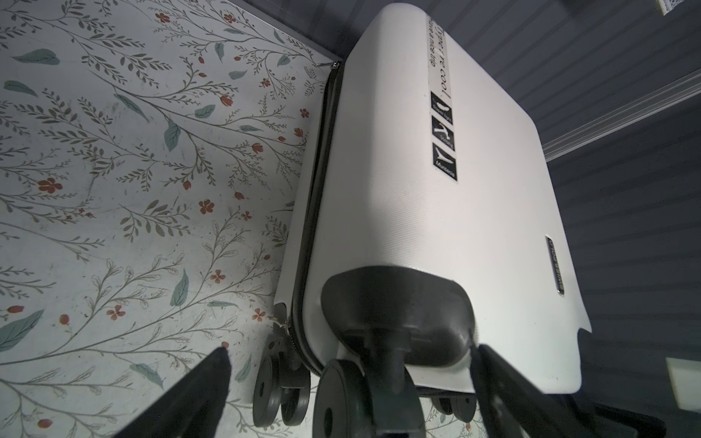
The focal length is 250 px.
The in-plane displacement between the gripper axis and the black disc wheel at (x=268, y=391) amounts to 74 mm left and 147 mm down.
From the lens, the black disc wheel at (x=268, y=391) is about 227 mm away.
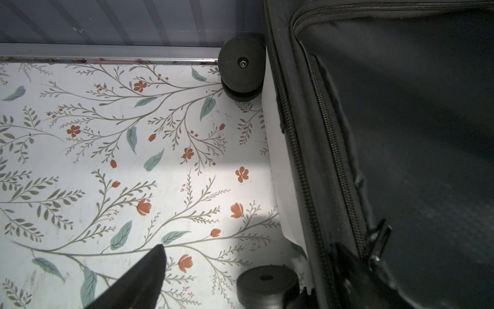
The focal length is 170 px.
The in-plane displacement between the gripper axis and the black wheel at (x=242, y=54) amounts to 2 mm left and 94 mm up.
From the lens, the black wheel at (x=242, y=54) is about 186 mm away.
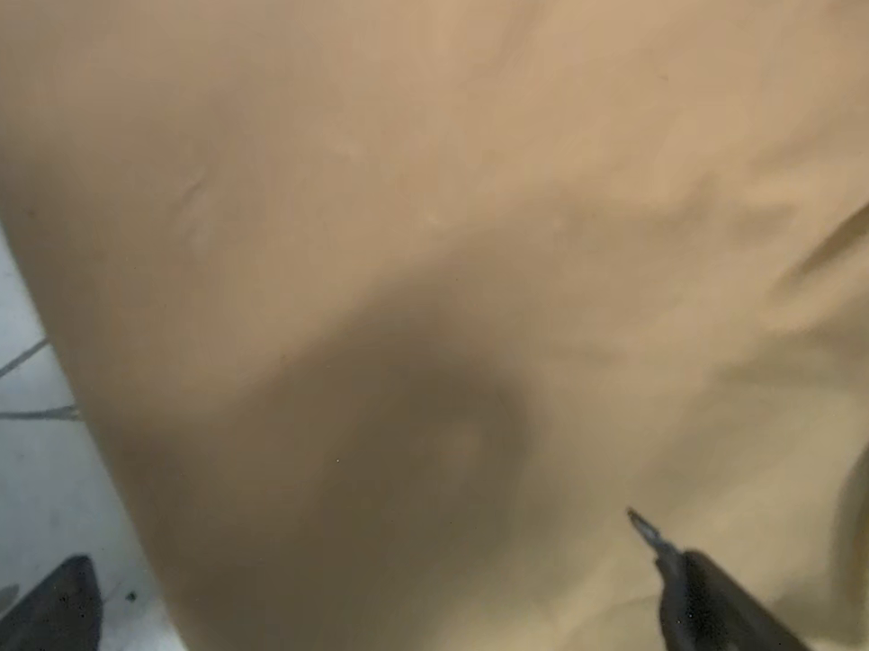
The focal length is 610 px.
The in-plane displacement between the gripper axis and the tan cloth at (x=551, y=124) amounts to 37 mm right and 51 mm up.
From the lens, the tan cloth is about 128 mm away.
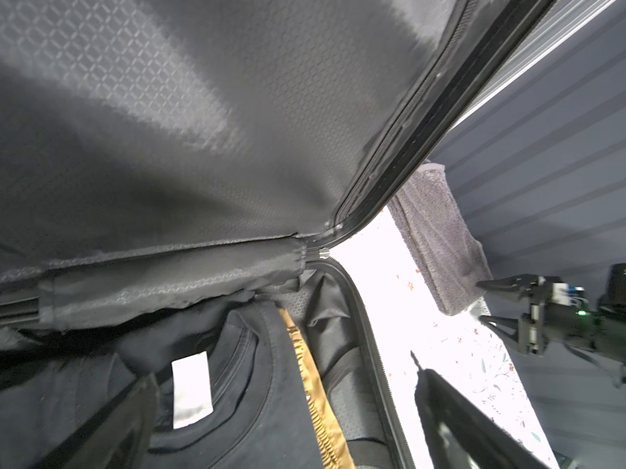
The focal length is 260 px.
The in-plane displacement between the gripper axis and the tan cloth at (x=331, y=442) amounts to 51 mm right and 225 mm down.
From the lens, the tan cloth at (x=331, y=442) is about 283 mm away.
